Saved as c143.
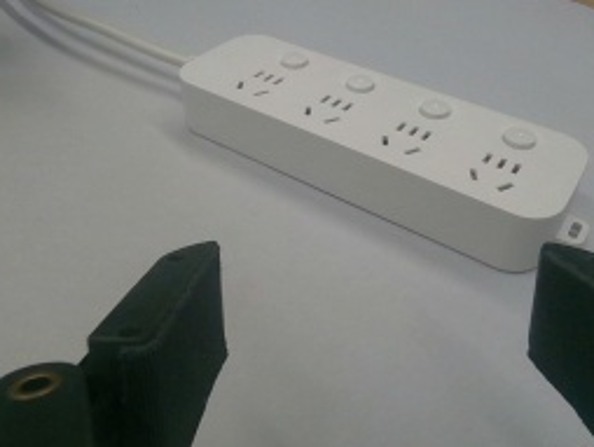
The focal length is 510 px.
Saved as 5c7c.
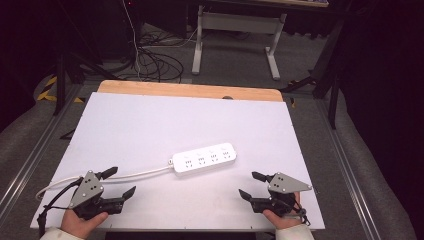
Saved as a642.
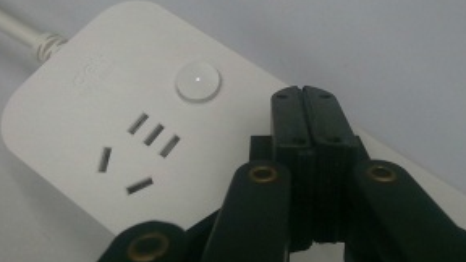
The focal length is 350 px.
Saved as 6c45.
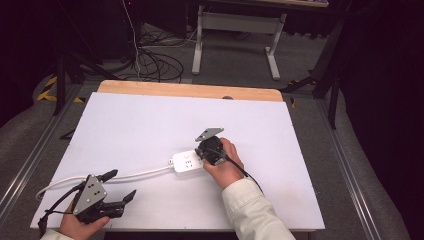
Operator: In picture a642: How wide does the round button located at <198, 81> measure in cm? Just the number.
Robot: 1.5
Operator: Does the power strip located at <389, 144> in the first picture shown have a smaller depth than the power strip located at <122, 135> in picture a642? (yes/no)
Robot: No.
